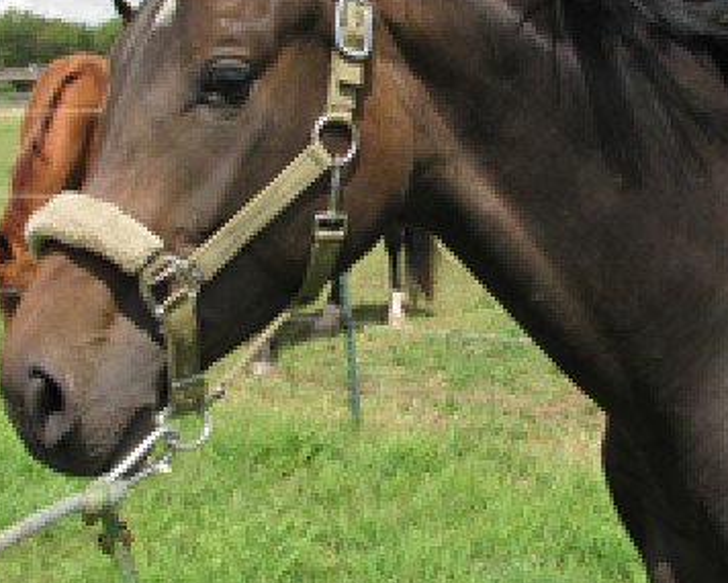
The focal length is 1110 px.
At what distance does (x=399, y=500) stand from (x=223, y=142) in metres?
3.58

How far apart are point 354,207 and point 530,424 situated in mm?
4679

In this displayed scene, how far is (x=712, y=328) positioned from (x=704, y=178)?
10.9 inches

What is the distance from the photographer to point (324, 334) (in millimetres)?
9101

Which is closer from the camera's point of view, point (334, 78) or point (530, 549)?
point (334, 78)

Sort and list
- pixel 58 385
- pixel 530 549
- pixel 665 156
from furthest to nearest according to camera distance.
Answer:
pixel 530 549, pixel 665 156, pixel 58 385

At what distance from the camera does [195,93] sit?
68.5 inches

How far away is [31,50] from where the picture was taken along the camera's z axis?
75553 millimetres

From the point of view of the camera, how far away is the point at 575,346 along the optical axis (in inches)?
80.6

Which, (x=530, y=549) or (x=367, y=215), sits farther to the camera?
(x=530, y=549)

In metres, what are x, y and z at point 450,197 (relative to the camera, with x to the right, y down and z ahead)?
(0.15, -0.17, 1.95)

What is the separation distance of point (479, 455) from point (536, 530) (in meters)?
1.03

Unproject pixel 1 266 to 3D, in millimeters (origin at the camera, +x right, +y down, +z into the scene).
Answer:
(-1818, -128, 5694)

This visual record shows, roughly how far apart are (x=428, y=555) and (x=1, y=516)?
6.34 ft

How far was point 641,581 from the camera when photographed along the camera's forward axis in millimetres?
4129

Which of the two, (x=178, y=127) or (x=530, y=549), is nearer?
(x=178, y=127)

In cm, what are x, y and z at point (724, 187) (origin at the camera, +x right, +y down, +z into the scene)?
(68, -19, 204)

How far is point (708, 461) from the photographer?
6.50ft

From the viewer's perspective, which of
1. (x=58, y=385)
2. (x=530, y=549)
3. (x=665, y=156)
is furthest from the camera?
(x=530, y=549)

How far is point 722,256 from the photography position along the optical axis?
6.64 ft

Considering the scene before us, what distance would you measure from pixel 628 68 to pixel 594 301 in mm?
432

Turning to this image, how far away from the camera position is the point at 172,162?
1.74m

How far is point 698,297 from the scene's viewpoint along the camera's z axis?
6.63ft
